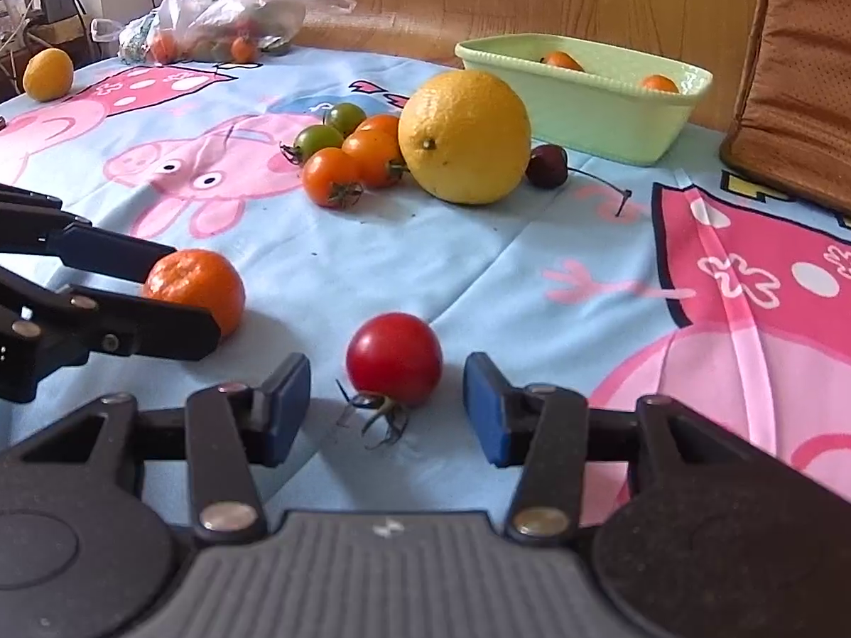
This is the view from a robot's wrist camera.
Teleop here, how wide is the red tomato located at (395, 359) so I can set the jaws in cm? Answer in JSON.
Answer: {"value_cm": 2.7}
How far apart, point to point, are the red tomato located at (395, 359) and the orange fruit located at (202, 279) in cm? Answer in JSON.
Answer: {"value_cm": 8.0}
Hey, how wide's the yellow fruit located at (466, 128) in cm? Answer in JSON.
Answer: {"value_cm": 6.2}
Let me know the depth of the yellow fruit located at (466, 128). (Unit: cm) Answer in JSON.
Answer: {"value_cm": 22.9}
